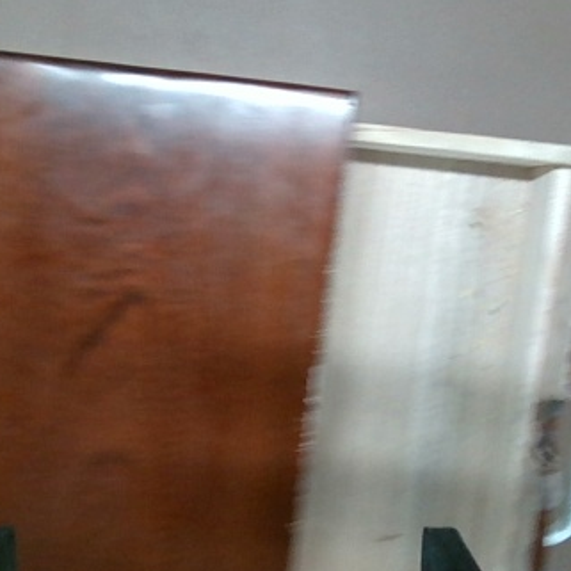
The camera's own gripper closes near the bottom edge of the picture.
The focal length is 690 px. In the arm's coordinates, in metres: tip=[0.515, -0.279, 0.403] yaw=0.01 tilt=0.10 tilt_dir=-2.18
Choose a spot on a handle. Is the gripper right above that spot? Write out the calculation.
Handle: at (561, 530)
Spot straight below the gripper: (264, 345)
Error right in the image ≈ 0.179 m
Error up in the image ≈ -0.135 m
Image right, in the arm's axes = (cos(yaw), sin(yaw)) = (cos(0.01), sin(0.01)) = (1.000, 0.010)
Image up, in the arm's axes = (-sin(yaw), cos(yaw)) = (-0.010, 1.000)
Move = error right · image right + error up · image up = 0.179 · (1.000, 0.010) + (-0.135) · (-0.010, 1.000) = (0.180, -0.133) m
New position = tip + move = (0.515, -0.279) + (0.180, -0.133) = (0.695, -0.412) m
Distance to move = √(0.180² + (-0.133)²) = 0.224 m
Lined up (within 0.02 m)? 0.224 ≥ 0.02, so no
